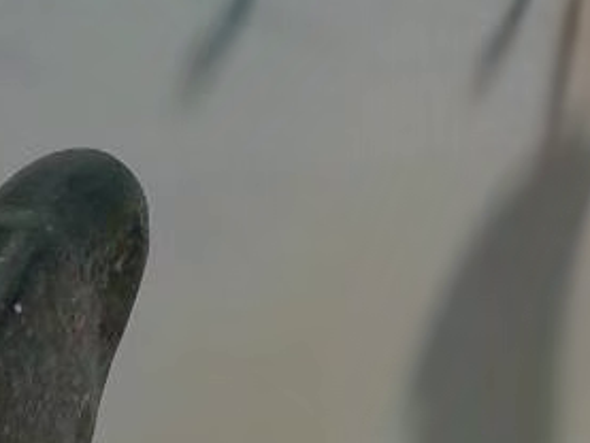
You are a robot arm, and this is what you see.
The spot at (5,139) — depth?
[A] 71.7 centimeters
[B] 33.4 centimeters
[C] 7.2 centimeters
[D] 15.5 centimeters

D

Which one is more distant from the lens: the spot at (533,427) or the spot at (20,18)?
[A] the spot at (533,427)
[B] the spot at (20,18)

A

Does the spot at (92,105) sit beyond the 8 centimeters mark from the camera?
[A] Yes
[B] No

A

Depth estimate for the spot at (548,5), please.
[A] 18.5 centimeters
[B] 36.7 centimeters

A

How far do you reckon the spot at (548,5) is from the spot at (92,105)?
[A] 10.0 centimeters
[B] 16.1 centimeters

A

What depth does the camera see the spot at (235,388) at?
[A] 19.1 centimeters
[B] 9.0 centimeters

A

